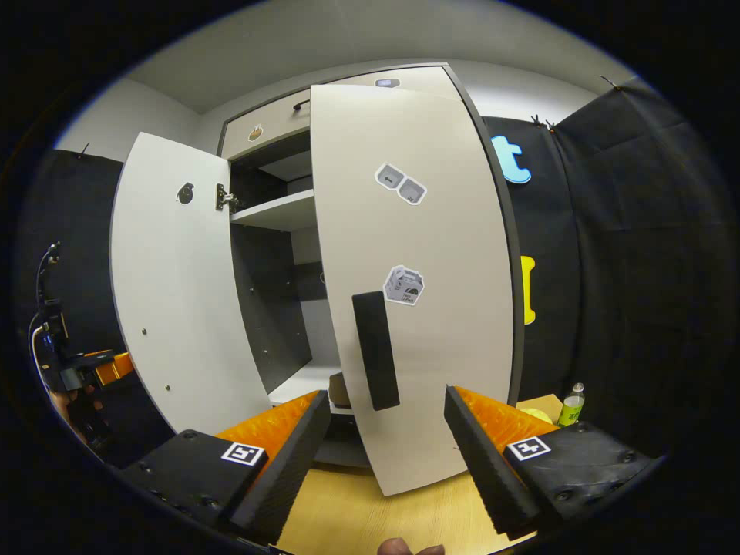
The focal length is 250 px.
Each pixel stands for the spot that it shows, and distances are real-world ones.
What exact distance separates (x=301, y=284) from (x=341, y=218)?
0.44 m

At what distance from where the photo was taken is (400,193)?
32.4 centimetres

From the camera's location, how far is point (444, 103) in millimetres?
316

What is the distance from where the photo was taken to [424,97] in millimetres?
315

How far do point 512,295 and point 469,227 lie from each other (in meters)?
0.13

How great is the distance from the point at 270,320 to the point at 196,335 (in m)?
0.24

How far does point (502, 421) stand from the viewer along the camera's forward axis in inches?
3.26

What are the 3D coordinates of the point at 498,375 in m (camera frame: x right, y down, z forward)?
(0.206, 0.178, 0.333)

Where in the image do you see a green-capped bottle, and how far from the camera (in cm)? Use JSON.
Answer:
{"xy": [570, 404], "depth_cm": 43.9}

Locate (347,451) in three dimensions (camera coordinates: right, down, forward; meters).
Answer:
(-0.064, 0.503, 0.486)

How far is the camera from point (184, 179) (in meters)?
0.31

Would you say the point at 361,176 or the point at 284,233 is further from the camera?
the point at 284,233

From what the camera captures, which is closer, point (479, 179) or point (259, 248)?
point (479, 179)

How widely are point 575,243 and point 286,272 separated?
121.5 centimetres

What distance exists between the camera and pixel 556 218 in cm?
86.5

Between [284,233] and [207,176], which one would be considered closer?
[207,176]

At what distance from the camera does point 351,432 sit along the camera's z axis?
0.57 meters

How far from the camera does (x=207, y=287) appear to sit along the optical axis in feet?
1.23
